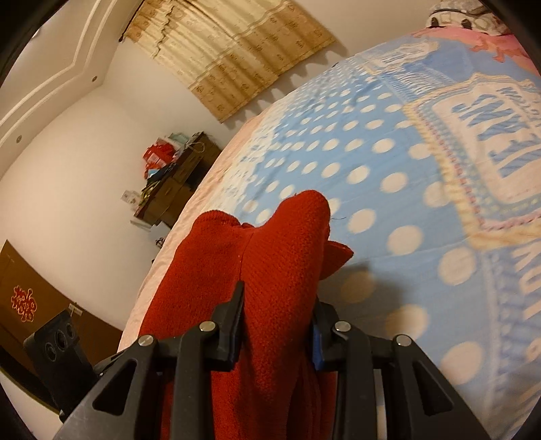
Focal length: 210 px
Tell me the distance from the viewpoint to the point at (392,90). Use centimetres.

About 29.5cm

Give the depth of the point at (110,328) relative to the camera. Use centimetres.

About 134.8cm

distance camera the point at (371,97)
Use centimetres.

About 33.2cm

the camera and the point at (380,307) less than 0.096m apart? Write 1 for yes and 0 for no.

0

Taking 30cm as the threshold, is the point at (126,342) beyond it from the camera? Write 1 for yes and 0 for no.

1

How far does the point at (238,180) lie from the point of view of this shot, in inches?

About 22.4in

